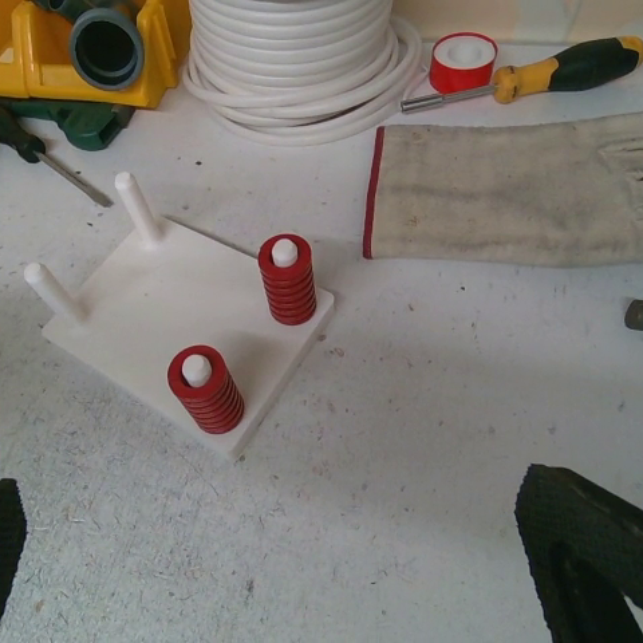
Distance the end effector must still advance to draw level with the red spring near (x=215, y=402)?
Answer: roughly 143 mm
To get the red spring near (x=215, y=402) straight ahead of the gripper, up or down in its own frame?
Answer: down
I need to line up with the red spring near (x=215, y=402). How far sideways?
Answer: left: 23 mm
